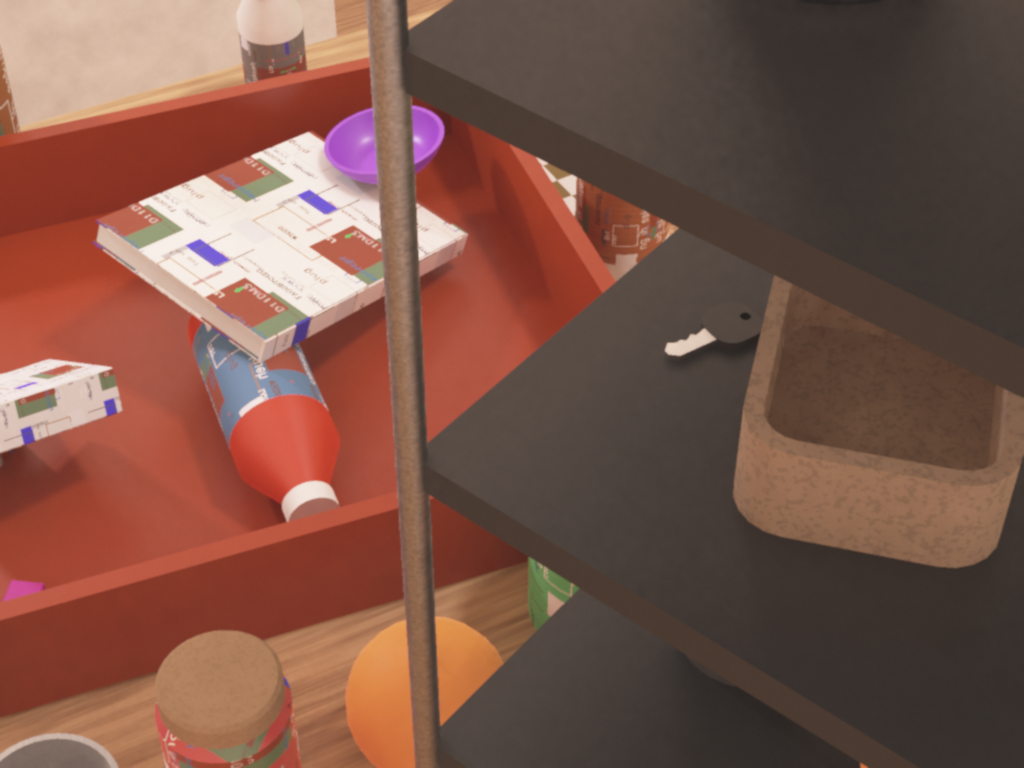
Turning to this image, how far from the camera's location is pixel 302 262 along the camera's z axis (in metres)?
1.111

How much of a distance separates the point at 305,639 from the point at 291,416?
125mm

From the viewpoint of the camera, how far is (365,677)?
2.936ft

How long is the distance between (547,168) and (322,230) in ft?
0.692

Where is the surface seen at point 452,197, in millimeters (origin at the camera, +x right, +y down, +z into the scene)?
(-41, -129, 1260)

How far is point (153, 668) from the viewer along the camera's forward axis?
974 mm

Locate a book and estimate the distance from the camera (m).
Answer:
[268,245], 1.115 m

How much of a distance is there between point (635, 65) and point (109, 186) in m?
0.802

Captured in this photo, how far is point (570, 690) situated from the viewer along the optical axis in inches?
29.56

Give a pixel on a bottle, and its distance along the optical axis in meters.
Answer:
(271, 421), 1.022 meters

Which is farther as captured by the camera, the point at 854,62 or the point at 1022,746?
the point at 1022,746

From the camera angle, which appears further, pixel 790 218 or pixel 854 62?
pixel 854 62

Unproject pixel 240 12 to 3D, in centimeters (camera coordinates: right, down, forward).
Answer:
(-19.1, -26.1, 128.2)

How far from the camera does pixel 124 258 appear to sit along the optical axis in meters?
1.087

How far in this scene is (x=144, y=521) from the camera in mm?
1048

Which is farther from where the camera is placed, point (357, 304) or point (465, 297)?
point (465, 297)

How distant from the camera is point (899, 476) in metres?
0.560

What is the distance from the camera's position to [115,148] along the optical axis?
3.986ft

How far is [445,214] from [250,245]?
0.181 m
